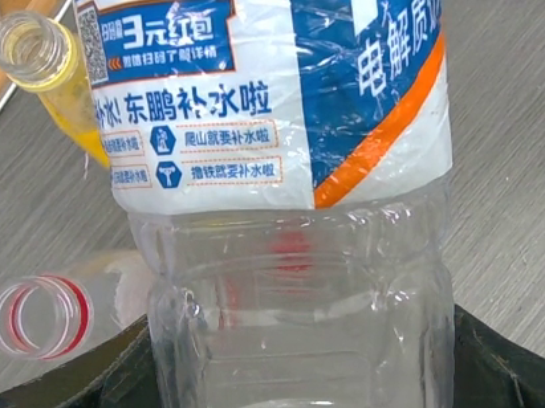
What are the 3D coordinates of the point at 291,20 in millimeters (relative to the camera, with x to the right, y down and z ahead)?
(3, -25, 73)

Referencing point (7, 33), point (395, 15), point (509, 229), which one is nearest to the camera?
point (395, 15)

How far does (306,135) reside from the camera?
0.077 m

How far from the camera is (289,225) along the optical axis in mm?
82

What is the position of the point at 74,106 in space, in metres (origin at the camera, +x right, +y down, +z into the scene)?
(-0.087, -0.043, 0.243)

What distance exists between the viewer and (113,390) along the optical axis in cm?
8.5

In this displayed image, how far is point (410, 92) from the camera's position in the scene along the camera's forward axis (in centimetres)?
7.8

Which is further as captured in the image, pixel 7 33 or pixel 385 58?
pixel 7 33

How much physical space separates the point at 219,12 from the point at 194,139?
18mm

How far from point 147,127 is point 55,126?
0.412 m

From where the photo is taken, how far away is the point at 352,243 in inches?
3.26

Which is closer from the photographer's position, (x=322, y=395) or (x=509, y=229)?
(x=322, y=395)

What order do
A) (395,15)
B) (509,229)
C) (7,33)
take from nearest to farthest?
(395,15), (7,33), (509,229)

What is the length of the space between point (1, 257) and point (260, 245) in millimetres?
423

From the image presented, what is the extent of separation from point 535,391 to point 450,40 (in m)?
0.382

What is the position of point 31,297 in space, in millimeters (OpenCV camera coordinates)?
(-86, 34, 194)

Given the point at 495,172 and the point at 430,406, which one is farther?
the point at 495,172

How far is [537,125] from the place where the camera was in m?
0.383

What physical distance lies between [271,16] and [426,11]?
0.024 metres

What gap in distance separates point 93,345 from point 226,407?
0.130 metres

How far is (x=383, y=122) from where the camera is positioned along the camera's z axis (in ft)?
0.254

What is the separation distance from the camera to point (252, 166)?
0.079m

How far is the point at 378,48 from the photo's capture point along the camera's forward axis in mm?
75
